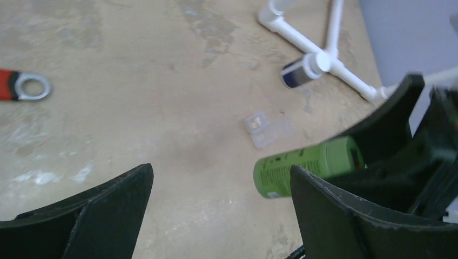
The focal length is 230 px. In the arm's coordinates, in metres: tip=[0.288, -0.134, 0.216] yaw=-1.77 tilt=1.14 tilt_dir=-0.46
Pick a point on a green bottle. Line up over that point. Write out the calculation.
Green bottle: at (331, 158)
Where the gripper would land: (152, 177)
Error right in the image ~ 0.114 m
Error up in the image ~ 0.014 m
Image right, in the arm's axes = (cos(yaw), sin(yaw)) = (cos(-1.77), sin(-1.77)) = (-0.198, -0.980)
Image up, in the arm's axes = (-sin(yaw), cos(yaw)) = (0.980, -0.198)
Move = error right * image right + error up * image up = 0.114 * (-0.198, -0.980) + 0.014 * (0.980, -0.198) = (-0.009, -0.114) m
Target = tip + move = (0.288, -0.134) + (-0.009, -0.114) = (0.279, -0.248) m
Length of the move = sqrt((-0.009)**2 + (-0.114)**2) = 0.114 m
Lined up to begin with (within 0.02 m)? 0.114 >= 0.02, so no
